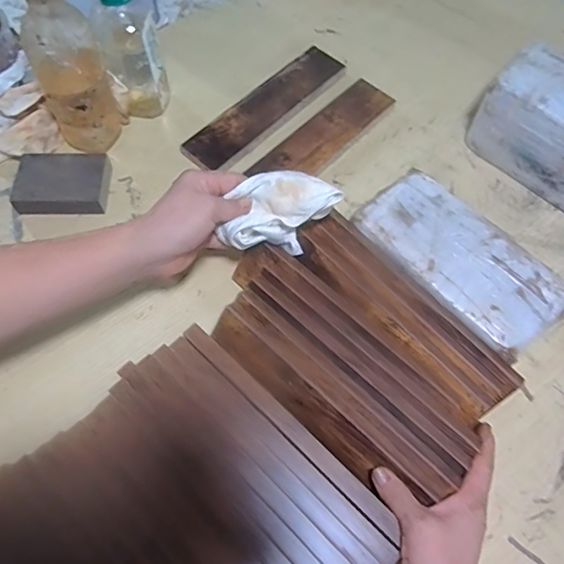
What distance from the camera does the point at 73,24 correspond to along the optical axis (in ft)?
1.633

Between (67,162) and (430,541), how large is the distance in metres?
0.531

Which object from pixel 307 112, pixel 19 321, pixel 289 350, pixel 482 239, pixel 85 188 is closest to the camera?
pixel 19 321

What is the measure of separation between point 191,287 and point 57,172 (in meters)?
0.212

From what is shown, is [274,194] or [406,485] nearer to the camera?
[406,485]

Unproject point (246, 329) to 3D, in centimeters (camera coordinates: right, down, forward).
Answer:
(-3.3, 4.4, 44.2)

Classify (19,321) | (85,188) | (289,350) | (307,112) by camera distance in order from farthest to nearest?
1. (307,112)
2. (85,188)
3. (289,350)
4. (19,321)

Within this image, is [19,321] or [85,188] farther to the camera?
[85,188]

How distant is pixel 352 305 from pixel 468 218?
0.510 ft

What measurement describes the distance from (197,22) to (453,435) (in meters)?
0.658

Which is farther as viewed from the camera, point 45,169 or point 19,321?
point 45,169

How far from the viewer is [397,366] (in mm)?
436

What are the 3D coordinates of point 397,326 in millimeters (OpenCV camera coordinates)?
(109, 42, 453)

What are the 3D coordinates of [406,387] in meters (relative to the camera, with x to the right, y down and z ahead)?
(0.111, 0.094, 0.428)

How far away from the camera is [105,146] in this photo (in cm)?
58.7

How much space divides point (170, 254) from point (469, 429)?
0.971 ft

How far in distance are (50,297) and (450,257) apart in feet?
1.196

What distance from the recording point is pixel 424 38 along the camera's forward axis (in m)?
0.719

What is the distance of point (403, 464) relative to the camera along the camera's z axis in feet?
1.304

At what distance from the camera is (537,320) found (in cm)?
45.1

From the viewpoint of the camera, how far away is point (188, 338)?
427mm

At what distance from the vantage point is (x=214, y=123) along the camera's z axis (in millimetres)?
597

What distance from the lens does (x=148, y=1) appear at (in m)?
0.689
